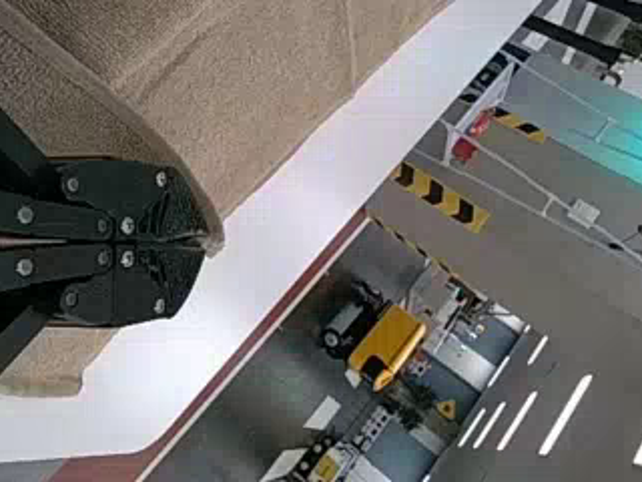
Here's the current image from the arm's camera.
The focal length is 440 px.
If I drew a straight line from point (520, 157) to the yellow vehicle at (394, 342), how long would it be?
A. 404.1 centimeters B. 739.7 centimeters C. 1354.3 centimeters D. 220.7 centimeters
D

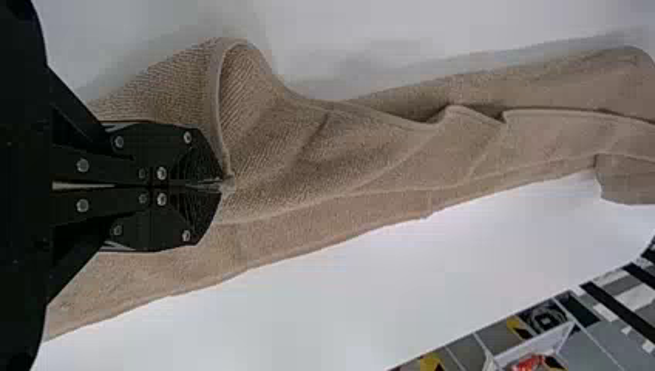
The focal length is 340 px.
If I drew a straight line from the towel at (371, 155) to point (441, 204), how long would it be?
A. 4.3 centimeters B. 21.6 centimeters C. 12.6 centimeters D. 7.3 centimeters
C

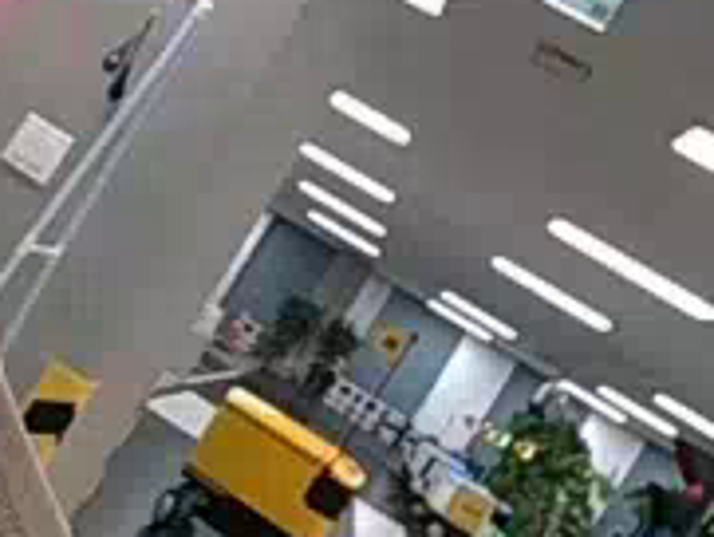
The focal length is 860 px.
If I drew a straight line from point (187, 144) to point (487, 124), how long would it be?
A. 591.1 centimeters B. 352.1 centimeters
B

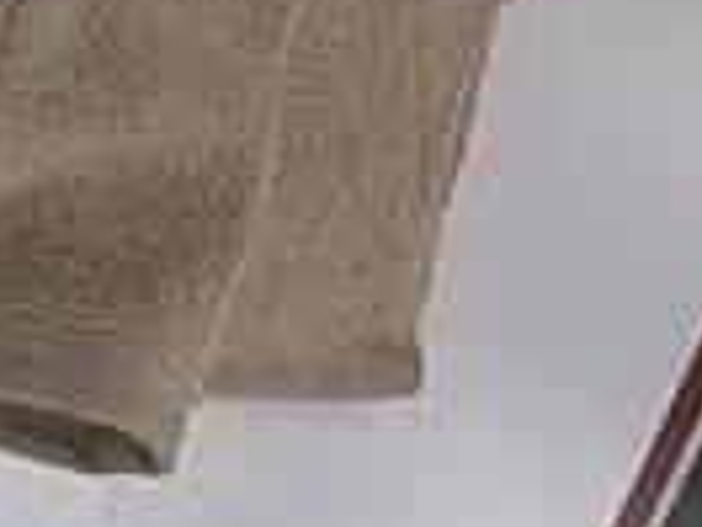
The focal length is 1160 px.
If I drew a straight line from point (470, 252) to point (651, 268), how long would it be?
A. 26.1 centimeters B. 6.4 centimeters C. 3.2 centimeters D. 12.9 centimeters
D

